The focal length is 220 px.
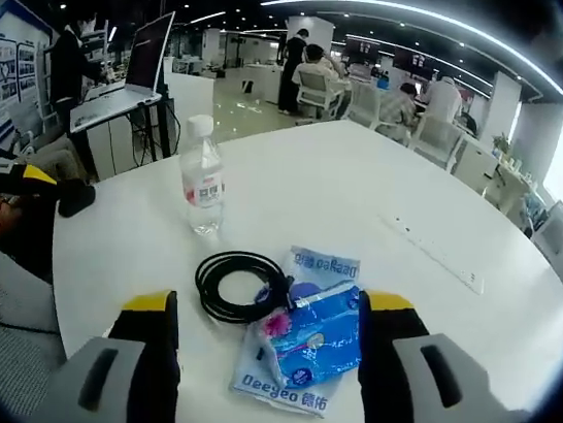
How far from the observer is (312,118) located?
3050 millimetres

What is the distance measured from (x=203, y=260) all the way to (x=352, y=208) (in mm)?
300

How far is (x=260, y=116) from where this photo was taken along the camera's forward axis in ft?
10.94

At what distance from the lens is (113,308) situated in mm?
194

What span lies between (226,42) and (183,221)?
627.2cm

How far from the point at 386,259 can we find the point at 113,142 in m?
1.93

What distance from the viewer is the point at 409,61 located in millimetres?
2058

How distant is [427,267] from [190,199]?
0.41m

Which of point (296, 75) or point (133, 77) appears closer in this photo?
point (133, 77)

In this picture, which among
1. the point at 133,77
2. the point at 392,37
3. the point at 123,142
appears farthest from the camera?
the point at 392,37

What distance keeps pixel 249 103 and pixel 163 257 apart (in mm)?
4297

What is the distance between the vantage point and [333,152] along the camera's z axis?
63.6cm

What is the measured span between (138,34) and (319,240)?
2.863 ft

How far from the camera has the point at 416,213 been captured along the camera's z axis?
452 millimetres

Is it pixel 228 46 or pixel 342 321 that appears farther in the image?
pixel 228 46

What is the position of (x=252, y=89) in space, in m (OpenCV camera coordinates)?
(-0.662, -2.888, 4.537)

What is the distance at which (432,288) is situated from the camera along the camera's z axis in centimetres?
28.9

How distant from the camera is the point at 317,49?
2063mm

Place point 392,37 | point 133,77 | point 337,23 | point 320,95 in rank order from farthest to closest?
point 337,23, point 392,37, point 320,95, point 133,77

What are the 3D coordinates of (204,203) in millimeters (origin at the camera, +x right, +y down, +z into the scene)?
(-101, -10, 275)

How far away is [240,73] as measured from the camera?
4.91 metres

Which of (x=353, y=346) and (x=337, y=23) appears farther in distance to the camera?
(x=337, y=23)

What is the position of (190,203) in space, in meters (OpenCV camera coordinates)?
(-0.123, -0.010, 0.276)
